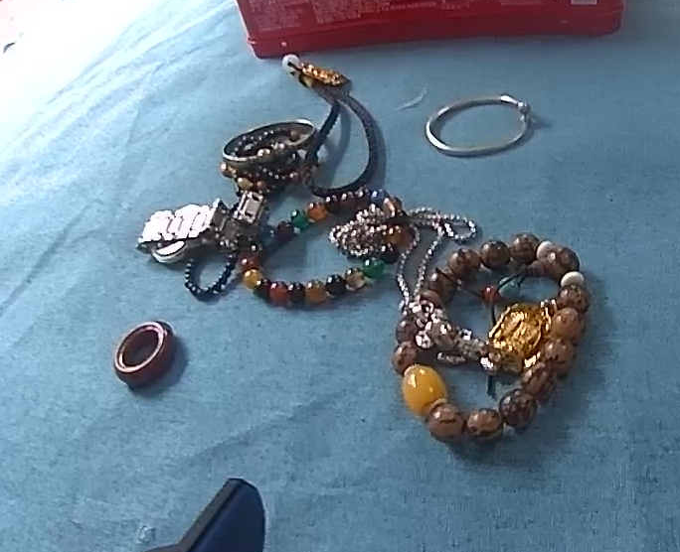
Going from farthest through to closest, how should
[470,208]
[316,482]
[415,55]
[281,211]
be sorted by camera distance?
[415,55] > [281,211] > [470,208] > [316,482]

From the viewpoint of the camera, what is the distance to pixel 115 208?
1.061ft

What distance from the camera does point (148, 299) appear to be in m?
0.267

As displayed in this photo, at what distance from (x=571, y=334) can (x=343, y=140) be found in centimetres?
16.2

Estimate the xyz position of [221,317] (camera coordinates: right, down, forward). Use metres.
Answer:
(-0.049, 0.016, 0.244)

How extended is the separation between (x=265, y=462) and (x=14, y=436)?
0.133 m

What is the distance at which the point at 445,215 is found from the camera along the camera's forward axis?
239 mm

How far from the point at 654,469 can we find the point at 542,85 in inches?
8.08

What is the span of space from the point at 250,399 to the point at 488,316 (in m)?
0.089

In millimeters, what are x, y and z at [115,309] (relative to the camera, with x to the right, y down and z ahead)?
(-105, 14, 270)

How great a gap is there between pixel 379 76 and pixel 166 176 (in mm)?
130

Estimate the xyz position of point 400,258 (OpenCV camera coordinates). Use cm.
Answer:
(2.3, -0.7, 23.4)

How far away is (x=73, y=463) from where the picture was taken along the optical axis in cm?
21.9

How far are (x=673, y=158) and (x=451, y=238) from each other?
102 mm

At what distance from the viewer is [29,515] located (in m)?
0.210

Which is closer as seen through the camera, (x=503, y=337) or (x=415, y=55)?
(x=503, y=337)

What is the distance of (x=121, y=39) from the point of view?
1.791 ft

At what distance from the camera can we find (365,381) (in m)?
0.202

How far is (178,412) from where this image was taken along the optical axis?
0.718 ft

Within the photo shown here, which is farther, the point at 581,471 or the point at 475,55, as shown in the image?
the point at 475,55

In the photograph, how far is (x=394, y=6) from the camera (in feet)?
1.120

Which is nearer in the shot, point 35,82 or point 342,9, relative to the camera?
point 342,9

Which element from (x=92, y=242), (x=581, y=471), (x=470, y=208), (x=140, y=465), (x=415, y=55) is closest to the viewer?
(x=581, y=471)
